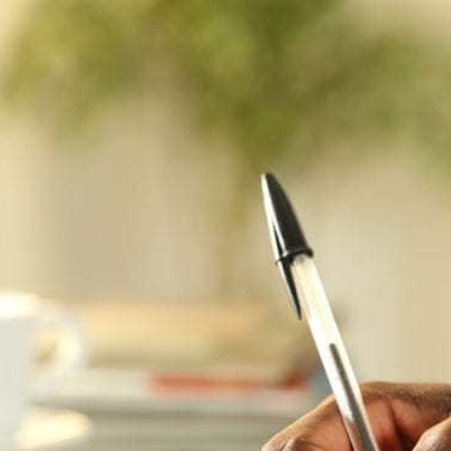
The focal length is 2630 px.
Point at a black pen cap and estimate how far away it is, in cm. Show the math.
Location: (283, 233)
Edges: (271, 173), (300, 316)
Size in the image = sqrt((300 - 271)^2 + (316 - 173)^2) = 146 px
True size: about 4.7 cm
Depth = focal length * true size / size in the image = 2630 * 4.7 / 146 = 84.7 cm
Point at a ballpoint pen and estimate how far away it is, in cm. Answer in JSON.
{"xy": [331, 353], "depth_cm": 84.0}
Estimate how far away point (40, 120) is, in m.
2.78
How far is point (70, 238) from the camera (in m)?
2.90
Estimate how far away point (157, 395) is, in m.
1.27
